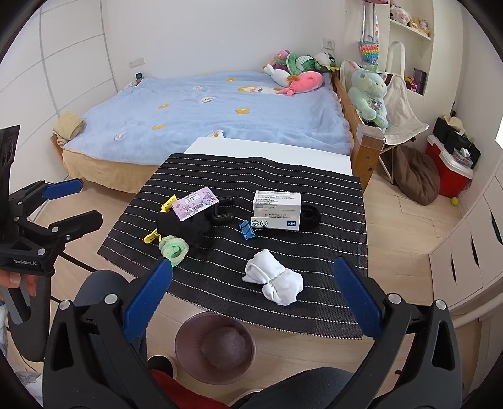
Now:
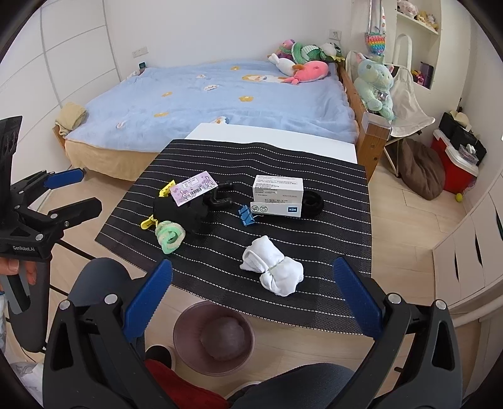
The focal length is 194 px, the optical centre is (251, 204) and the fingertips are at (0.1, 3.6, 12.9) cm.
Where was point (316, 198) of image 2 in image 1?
[313, 212]
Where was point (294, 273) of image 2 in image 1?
[294, 284]
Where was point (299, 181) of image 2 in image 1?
[297, 196]
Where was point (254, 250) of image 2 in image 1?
[255, 263]
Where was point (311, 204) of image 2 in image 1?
[309, 217]
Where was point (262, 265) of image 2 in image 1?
[264, 277]
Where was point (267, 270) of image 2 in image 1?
[269, 281]
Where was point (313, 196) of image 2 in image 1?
[310, 209]
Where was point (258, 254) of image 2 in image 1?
[260, 267]
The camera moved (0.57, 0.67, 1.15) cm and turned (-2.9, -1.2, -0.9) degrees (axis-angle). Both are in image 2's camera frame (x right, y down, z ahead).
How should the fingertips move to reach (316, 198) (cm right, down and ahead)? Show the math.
In image 1: (313, 212)
Lens distortion: small
With the camera's turn undone = (313, 212) rotated by (2.9, 1.2, 0.9) degrees = (317, 203)
Disparity in y = 203 - 198 = 5 px, too small to triangulate
Depth by eye: about 26.4 cm
Right of the camera: about 9.2 cm
Down from the camera: about -0.7 cm
From the fingertips = (right, down, depth) - fingertips = (9.2, -0.7, 26.4) - (0.1, 3.6, 12.9) = (9.1, -4.3, 13.5) cm
Would the fingertips close on that exact spot? no
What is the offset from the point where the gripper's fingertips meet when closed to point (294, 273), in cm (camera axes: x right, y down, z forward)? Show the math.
In image 1: (294, 284)
Lens distortion: small
With the camera's turn undone = (294, 284) rotated by (2.9, 1.2, 0.9) degrees = (296, 274)
Disparity in x = 296 - 294 = 2 px, too small to triangulate
Depth by eye: about 19.0 cm
Right of the camera: about 4.5 cm
Down from the camera: about 7.2 cm
From the fingertips = (right, down, depth) - fingertips = (4.5, 7.2, 19.0) - (0.1, 3.6, 12.9) = (4.4, 3.6, 6.1) cm
Would the fingertips close on that exact spot? no
